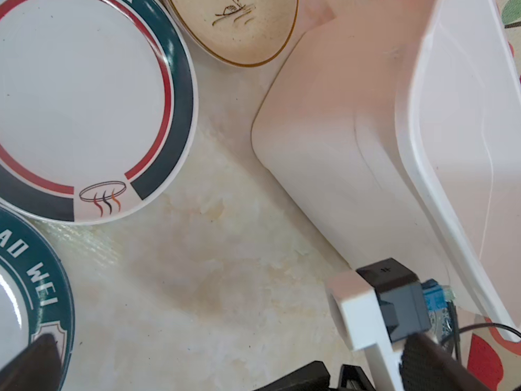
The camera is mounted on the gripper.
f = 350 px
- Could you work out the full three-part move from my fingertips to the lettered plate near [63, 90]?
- left: 12.2 cm; up: 0.9 cm; forward: 18.1 cm
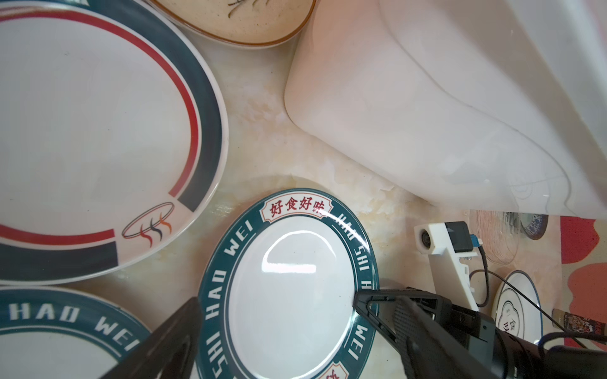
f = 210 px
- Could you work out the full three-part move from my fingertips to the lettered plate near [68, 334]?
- left: 14.0 cm; down: 4.6 cm; forward: 1.4 cm
